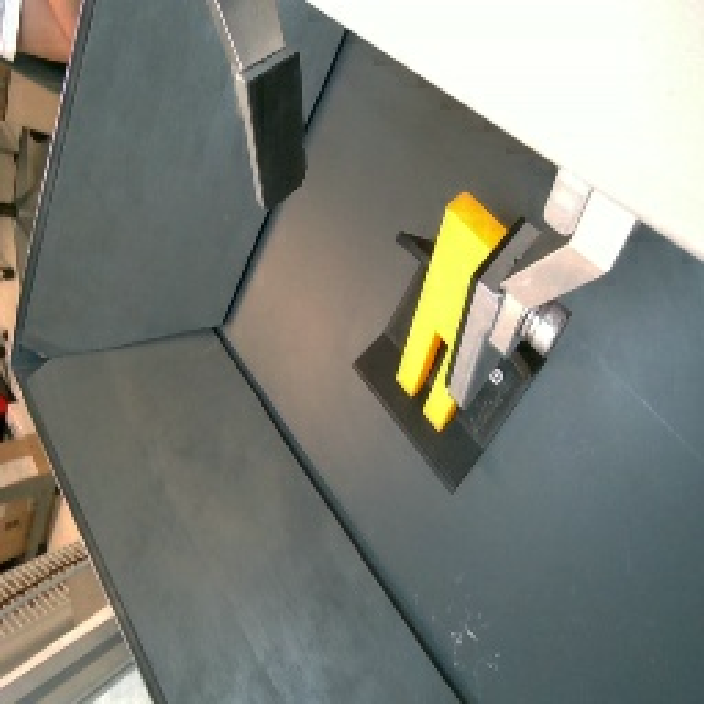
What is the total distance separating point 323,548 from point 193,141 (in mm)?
337

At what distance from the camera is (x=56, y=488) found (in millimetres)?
2248

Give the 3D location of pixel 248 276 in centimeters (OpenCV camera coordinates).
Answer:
(-11.1, -6.6, 50.0)

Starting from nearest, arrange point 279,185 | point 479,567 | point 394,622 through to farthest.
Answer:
point 279,185 → point 479,567 → point 394,622

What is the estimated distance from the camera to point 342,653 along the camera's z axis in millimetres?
399

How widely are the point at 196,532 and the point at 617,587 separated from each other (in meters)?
0.378

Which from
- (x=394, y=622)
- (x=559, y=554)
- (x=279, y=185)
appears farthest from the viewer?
(x=394, y=622)

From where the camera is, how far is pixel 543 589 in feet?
1.152

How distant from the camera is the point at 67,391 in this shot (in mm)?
501

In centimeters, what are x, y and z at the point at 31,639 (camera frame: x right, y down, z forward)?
(-94.2, 65.1, 128.4)

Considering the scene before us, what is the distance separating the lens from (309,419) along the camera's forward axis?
1.531ft

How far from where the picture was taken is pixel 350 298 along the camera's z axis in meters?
0.429

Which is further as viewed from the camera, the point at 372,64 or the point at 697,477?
the point at 372,64

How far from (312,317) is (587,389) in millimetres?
260

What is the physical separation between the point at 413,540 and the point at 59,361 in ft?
1.461

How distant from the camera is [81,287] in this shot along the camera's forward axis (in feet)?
1.603

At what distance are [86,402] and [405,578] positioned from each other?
0.388m

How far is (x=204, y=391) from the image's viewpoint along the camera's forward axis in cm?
49.8

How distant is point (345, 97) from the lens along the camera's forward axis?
0.418 metres

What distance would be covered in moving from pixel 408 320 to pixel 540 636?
0.229m

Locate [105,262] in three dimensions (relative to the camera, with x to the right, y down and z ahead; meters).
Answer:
(-0.268, -0.075, 0.479)

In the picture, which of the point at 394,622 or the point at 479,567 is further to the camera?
the point at 394,622
